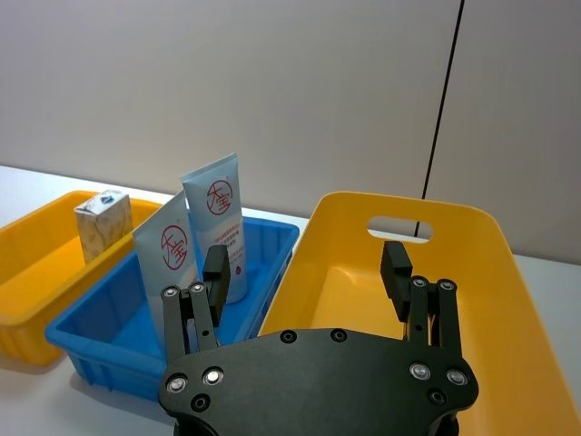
closer to camera: the surface at x=134, y=368 or the surface at x=131, y=217? Use a full sentence. Between the surface at x=131, y=217 and the surface at x=134, y=368, the nearer to the camera turns out to be the surface at x=134, y=368.
Taking depth into account, what's the distance between the surface at x=373, y=137 and the surface at x=57, y=409? A rough figure will do. Reply in plain English. Straight-line distance, the surface at x=373, y=137 to the surface at x=57, y=409: 479 mm.
In this picture, how far from the camera is the surface at x=281, y=383? A rough figure will do. Use a full sentence. Measured from the camera, the surface at x=281, y=383 is 108 mm away.
Please compare the surface at x=331, y=291 and the surface at x=58, y=290 and say which is nearer to the camera. Use a full sentence. Comparing the surface at x=331, y=291 with the surface at x=58, y=290, the nearer to the camera is the surface at x=58, y=290.
Can you estimate how far the surface at x=131, y=217 is from the surface at x=134, y=368? A rough figure will do. Reply in plain English. Straight-line distance, the surface at x=134, y=368 to the surface at x=131, y=217: 241 mm.
What's the distance from my viewpoint to the surface at x=57, y=409? A rough figure will do. Tell me briefly. The scene depth at the surface at x=57, y=409 is 324 mm.
Could you estimate how far the surface at x=373, y=137 is from the camera? A rough figure will do. Tell me briefly. The surface at x=373, y=137 sits 512 mm from the camera.
Compute the norm of the vector from the surface at x=58, y=290 to the surface at x=281, y=383. A rough figure will do. Use a full sentence. The surface at x=281, y=383 lies at a distance from the surface at x=58, y=290 of about 334 mm.
